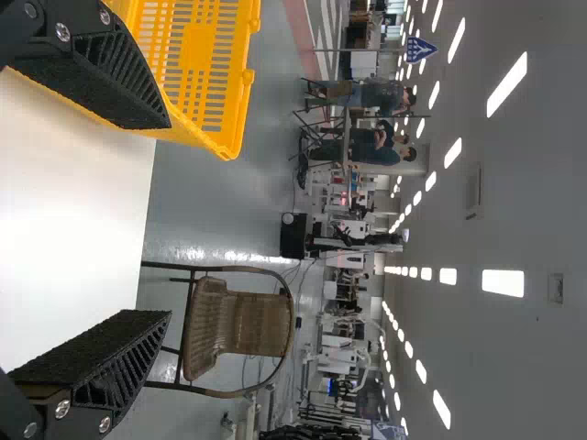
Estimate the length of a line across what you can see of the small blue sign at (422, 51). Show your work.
Physical span ≈ 42.5 cm
Edge pixels: (406, 48), (433, 53)
Apparent span = √((433 − 406)² + (53 − 48)²) = 27 px
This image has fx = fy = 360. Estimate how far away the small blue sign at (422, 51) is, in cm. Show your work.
Distance from the camera = focal length × physical span / apparent span = 360 × 42.5 / 27 = 566.7 cm
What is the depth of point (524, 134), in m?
3.875
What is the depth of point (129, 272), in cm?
60.6
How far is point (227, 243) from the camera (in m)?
2.884
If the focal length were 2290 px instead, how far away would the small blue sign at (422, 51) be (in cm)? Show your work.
Distance from the camera = focal length × physical span / apparent span = 2290 × 42.5 / 27 = 3604.6 cm
